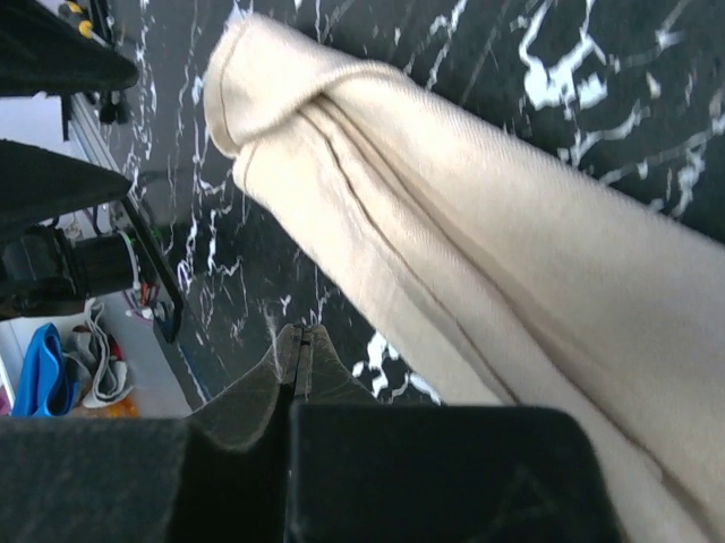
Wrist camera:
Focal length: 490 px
The estimated depth of the spot at (608, 36) from the camera is 13.4 cm.
A straight line from the spot at (576, 274) to the spot at (28, 198) would be 23.5 cm long.
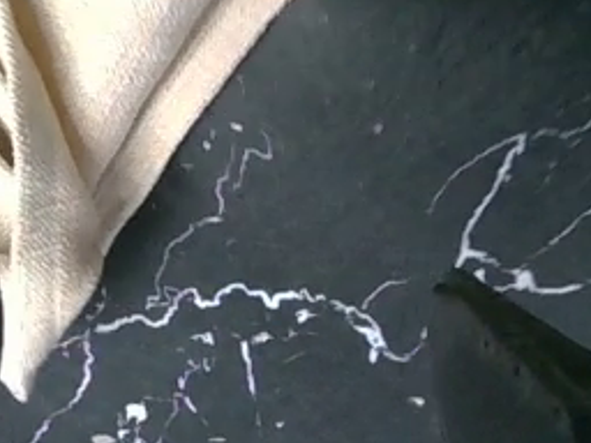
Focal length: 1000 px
The estimated depth of the spot at (515, 185) from the camera is 18.6 cm.
A straight line from the spot at (432, 204) to the spot at (460, 308) would be 6.1 cm long.
